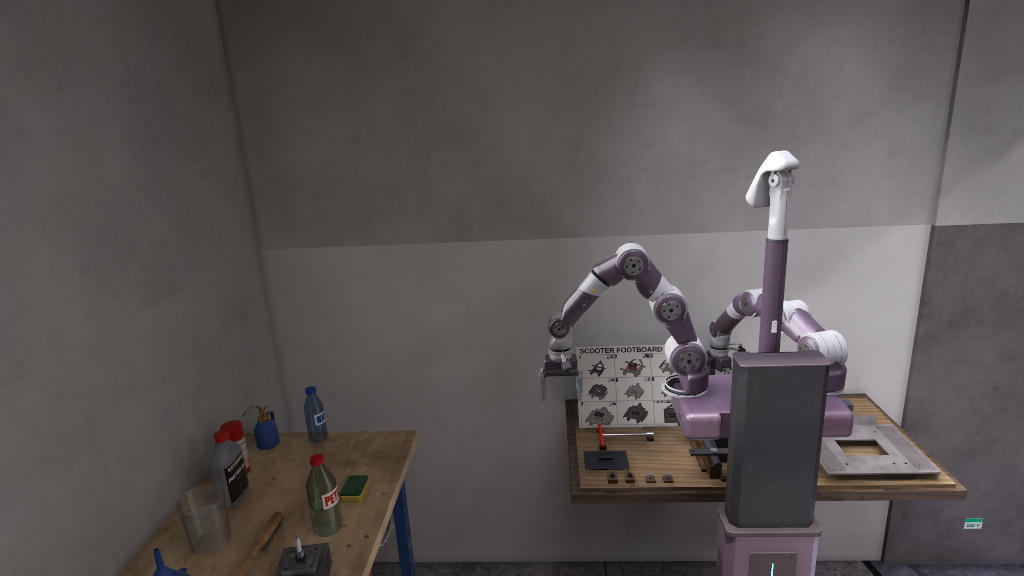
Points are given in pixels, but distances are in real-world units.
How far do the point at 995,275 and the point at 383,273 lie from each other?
2.305 m

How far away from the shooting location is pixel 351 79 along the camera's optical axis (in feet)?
7.346

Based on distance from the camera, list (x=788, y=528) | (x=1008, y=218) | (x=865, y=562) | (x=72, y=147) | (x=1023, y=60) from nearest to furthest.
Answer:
(x=72, y=147), (x=788, y=528), (x=1023, y=60), (x=1008, y=218), (x=865, y=562)

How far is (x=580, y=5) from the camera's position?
2.126 meters

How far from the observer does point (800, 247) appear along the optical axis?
2.333m

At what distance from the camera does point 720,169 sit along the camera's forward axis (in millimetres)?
2264

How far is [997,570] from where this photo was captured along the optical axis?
263.7 cm

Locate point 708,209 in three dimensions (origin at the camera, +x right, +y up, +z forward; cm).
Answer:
(73.1, 29.2, 230.9)

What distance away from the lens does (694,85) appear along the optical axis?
2.183 meters

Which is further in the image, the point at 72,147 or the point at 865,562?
the point at 865,562

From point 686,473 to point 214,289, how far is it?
1.694 metres

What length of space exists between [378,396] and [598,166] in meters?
1.307

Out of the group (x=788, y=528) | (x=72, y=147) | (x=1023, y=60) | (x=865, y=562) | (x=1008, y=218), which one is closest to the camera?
(x=72, y=147)

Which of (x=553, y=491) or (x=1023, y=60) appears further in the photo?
(x=553, y=491)

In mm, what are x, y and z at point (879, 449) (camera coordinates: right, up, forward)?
(1233, -542, 2082)

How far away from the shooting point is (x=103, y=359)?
1590mm

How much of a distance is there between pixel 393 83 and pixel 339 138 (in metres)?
0.289

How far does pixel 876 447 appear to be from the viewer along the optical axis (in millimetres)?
2094

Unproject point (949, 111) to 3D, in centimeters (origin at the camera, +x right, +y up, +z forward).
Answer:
(152.2, 61.4, 215.8)

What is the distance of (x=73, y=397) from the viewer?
148.8 centimetres

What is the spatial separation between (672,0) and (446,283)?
1.297 m

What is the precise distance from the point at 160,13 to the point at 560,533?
248.1 centimetres

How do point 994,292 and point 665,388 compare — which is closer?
point 665,388
